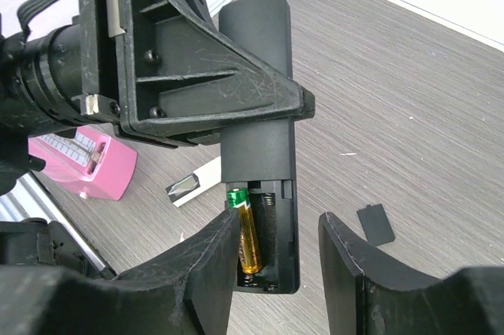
To centre the pink box at pixel (84, 167) in a zoomed-in view, which direction should the image itself be dragged, left or right? right
Looking at a transparency of this image from the side where it reads correctly, is the small black battery cover at pixel (377, 224) to the left or right? right
Relative to the pink box at pixel (84, 167), is steering to the right a move away from or toward it? away from
